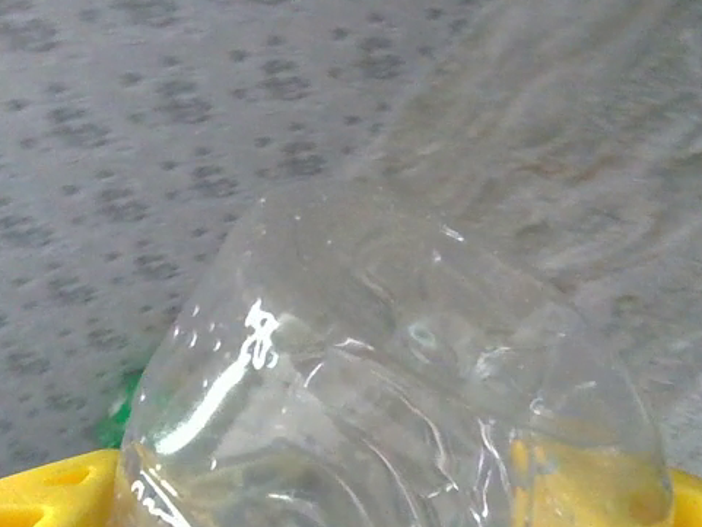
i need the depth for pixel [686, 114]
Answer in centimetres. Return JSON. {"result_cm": 34.1}
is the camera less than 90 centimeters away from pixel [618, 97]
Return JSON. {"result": true}
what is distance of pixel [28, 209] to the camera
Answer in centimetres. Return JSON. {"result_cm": 47.1}
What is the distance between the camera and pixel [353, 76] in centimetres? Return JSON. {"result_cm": 50.5}
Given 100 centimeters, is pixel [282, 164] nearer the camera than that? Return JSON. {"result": true}
